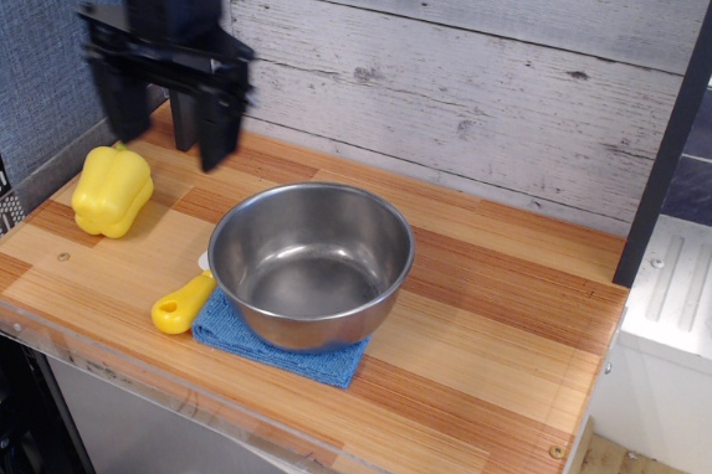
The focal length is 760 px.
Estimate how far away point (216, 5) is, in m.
0.381
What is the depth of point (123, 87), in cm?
40.1
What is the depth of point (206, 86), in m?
0.363
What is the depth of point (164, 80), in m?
0.384
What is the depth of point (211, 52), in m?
0.356
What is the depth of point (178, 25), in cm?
35.9
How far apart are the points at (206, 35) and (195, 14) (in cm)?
1.1
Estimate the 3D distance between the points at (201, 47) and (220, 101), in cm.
2.6
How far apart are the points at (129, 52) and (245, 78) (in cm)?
7.3
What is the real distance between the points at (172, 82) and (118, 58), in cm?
3.3
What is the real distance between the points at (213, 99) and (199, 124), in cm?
1.9
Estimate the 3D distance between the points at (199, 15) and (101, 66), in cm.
5.9
